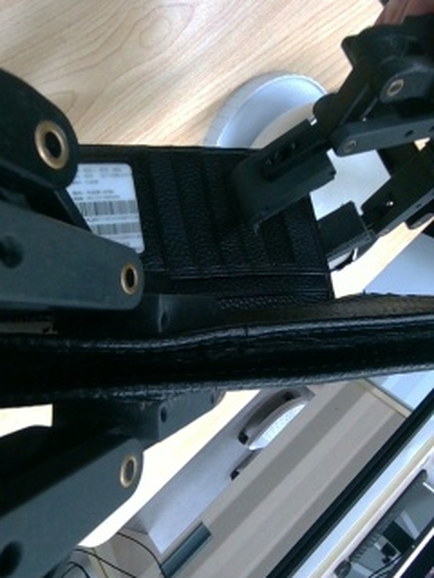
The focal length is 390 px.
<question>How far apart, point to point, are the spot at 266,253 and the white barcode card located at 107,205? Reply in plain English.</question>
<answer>The direct distance between the spot at 266,253 and the white barcode card located at 107,205 works out to 0.071 meters.</answer>
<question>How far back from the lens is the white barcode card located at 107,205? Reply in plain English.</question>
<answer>The camera sees the white barcode card located at 107,205 at a depth of 0.154 meters.</answer>
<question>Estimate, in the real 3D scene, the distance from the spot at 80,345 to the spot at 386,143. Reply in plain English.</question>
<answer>The spot at 80,345 and the spot at 386,143 sit about 0.145 meters from each other.</answer>
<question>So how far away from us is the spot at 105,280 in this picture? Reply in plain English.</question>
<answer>In camera coordinates, the spot at 105,280 has a depth of 0.064 meters.</answer>
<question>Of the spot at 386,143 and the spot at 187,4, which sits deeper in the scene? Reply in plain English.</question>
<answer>Between the spot at 386,143 and the spot at 187,4, the more distant from the lens is the spot at 187,4.</answer>
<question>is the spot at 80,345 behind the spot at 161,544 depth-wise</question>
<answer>no</answer>
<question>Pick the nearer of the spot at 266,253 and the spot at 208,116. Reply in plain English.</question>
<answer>Depth-wise, of the spot at 266,253 and the spot at 208,116, the nearer is the spot at 266,253.</answer>
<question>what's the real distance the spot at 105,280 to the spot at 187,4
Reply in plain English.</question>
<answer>The real-world distance between the spot at 105,280 and the spot at 187,4 is approximately 0.266 meters.</answer>
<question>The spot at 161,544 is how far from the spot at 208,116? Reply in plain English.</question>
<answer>As the crow flies, the spot at 208,116 to the spot at 161,544 is 2.236 meters.</answer>
